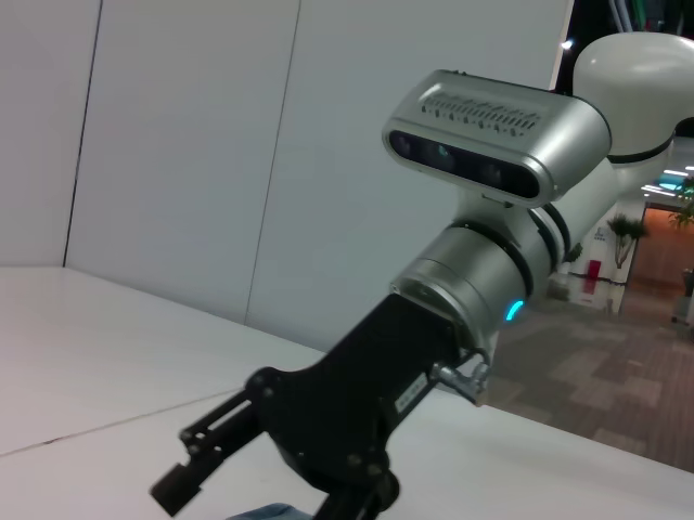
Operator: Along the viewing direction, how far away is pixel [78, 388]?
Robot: 646 mm
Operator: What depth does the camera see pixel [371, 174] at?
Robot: 959 mm
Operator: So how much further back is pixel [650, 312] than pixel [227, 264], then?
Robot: 4866 mm
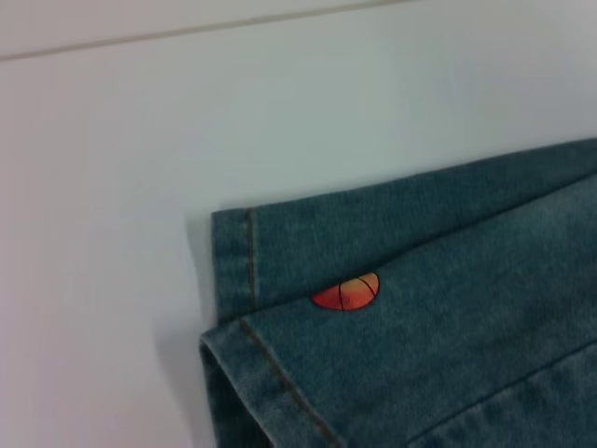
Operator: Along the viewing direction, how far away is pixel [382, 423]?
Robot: 212 mm
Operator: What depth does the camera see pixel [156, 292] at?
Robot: 235 mm
